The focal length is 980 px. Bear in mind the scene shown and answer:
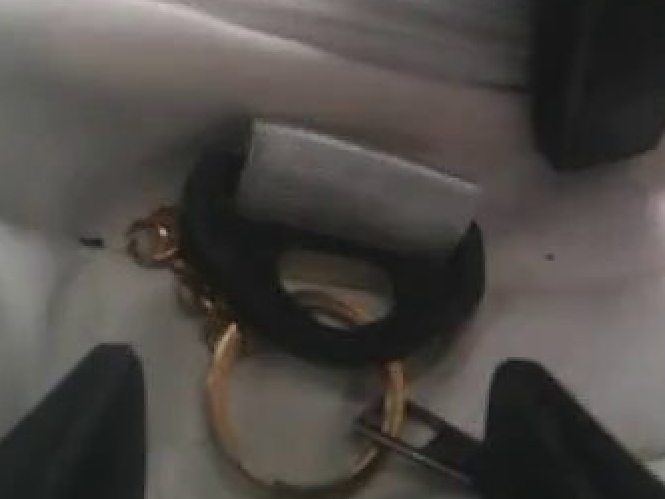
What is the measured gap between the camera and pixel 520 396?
0.353 ft

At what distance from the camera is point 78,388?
0.339 ft

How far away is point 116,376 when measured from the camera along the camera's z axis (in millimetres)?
107

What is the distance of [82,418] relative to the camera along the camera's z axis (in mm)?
96

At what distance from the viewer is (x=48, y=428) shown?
0.10 metres

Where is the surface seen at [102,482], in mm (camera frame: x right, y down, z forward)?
(-22, 22, 97)

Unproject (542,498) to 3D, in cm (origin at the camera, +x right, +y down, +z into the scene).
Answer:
(2.1, 2.4, 10.0)

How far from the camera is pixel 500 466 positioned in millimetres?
115

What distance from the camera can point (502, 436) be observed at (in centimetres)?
11.4

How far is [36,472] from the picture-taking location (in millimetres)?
87

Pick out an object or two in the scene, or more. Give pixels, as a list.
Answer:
- gold ring [294, 492]
- black D-ring [336, 326]
